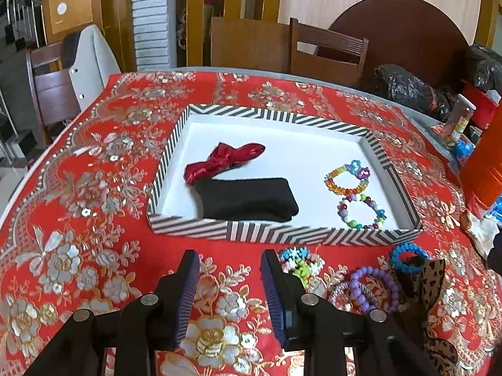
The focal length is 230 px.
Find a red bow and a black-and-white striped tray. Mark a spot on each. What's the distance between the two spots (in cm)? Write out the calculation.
Red bow: at (223, 163), depth ≈ 28.6 cm
Black-and-white striped tray: at (283, 234), depth ≈ 22.0 cm
Gap in the image plane ≈ 10.0 cm
Depth gap = 28.6 − 22.0 = 6.6 cm
Straight-line distance = √(gap in the image plane² + depth gap²) = √(10.0² + 6.6²) = 12.0 cm
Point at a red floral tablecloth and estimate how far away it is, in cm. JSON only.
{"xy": [80, 208], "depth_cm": 25.2}
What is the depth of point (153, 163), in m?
0.31
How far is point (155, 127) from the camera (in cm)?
37.6
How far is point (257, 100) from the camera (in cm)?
46.5
